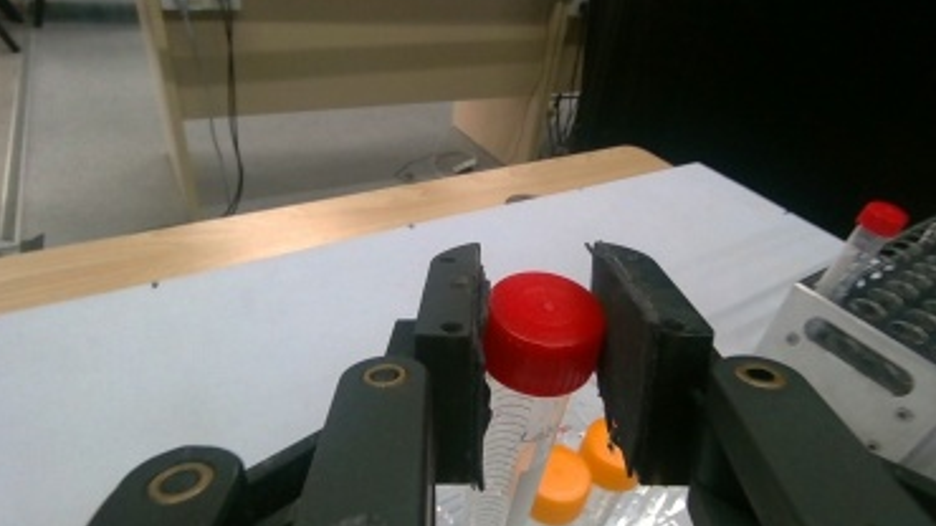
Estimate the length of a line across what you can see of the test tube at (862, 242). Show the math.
Real span ≈ 6.5 cm
Endpoints: (819, 293), (893, 206)
Apparent span = √((893 − 819)² + (293 − 206)²) = 114 px
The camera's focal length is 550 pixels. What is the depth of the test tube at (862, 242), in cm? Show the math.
Distance from the camera = focal length × real span / apparent span = 550 × 6.5 / 114 = 31.4 cm
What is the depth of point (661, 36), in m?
1.321
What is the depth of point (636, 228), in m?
0.527
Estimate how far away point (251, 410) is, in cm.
30.6
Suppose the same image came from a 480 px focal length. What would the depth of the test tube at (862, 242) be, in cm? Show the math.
Distance from the camera = focal length × real span / apparent span = 480 × 6.5 / 114 = 27.4 cm
